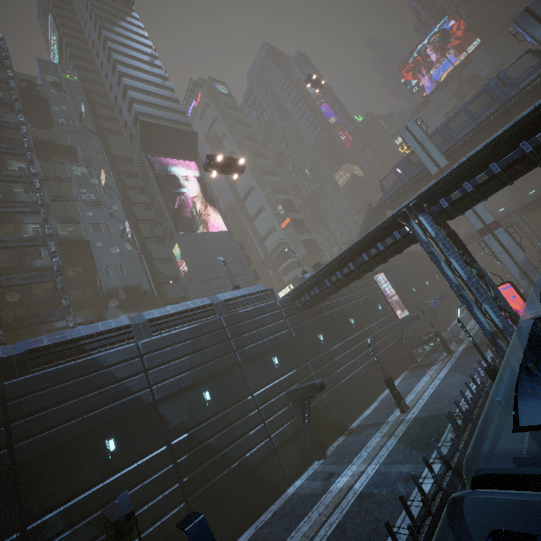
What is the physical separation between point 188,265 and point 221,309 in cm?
1528

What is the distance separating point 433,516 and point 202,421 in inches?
487

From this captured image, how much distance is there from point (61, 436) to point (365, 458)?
638 inches

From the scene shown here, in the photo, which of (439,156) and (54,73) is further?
(54,73)

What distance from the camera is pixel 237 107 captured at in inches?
3061

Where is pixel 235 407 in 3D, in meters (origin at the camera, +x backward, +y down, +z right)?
(-17.80, 8.98, -2.31)

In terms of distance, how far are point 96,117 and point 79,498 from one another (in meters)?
51.1

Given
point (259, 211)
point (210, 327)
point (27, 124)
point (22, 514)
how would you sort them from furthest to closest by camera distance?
1. point (259, 211)
2. point (27, 124)
3. point (210, 327)
4. point (22, 514)

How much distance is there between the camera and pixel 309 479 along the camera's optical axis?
55.6ft

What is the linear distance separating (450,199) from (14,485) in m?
25.2

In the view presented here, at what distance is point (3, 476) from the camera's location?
11.4 meters

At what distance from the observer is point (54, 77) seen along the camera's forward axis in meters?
40.3

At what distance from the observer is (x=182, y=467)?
1465cm

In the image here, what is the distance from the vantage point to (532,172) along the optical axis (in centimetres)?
7625

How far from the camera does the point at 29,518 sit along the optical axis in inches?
440

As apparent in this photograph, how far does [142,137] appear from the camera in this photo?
39.8 m

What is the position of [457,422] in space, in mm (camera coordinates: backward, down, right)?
(-13742, 7709, 9512)

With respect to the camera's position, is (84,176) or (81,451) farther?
(84,176)

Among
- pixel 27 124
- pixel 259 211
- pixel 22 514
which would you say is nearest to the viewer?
pixel 22 514

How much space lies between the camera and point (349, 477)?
15.1m

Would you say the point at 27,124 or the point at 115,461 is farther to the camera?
the point at 27,124

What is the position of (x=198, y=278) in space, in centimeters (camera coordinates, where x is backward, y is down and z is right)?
(-3447, 102, -921)

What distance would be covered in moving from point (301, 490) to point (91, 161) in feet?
141
